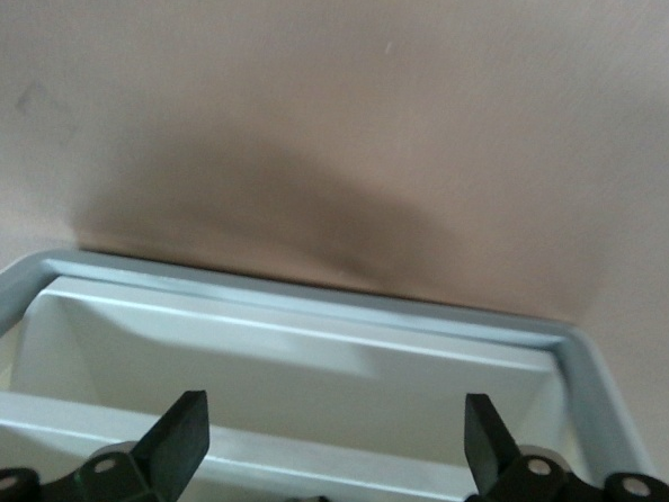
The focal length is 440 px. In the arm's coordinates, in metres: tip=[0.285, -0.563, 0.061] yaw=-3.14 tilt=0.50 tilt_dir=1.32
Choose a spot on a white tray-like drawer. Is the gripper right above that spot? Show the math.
White tray-like drawer: at (338, 310)
Spot straight below the gripper: (354, 332)
Offset right in the picture ≈ -0.010 m
Offset up in the picture ≈ 0.004 m
Picture right, in the arm's axes = (cos(yaw), sin(yaw)) = (cos(-3.14), sin(-3.14)) = (-1.000, -0.002)
Picture up, in the arm's axes = (-sin(yaw), cos(yaw)) = (0.002, -1.000)
Move = offset right × picture right + offset up × picture up = -0.010 × (-1.000, -0.002) + 0.004 × (0.002, -1.000) = (0.010, -0.004) m
Goal = tip + move = (0.285, -0.563) + (0.010, -0.004) = (0.295, -0.567) m
Length of the move = √(0.010² + (-0.004)²) = 0.011 m
Lined up (within 0.02 m)? 0.011 < 0.02, so yes
